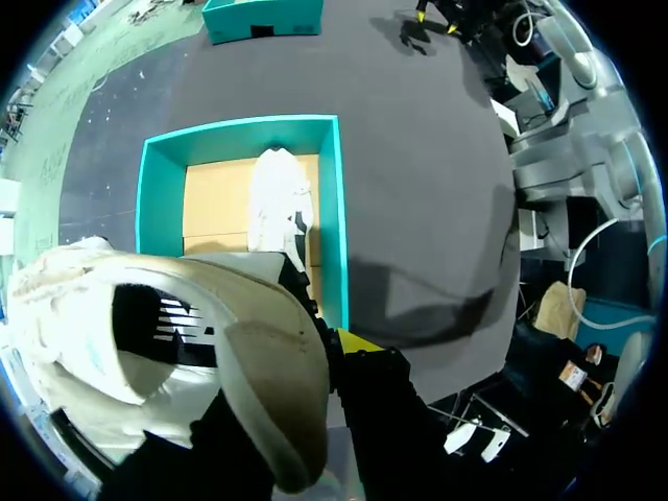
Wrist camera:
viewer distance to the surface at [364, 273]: 0.426 meters
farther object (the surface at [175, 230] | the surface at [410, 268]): the surface at [410, 268]
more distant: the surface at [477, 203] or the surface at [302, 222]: the surface at [477, 203]
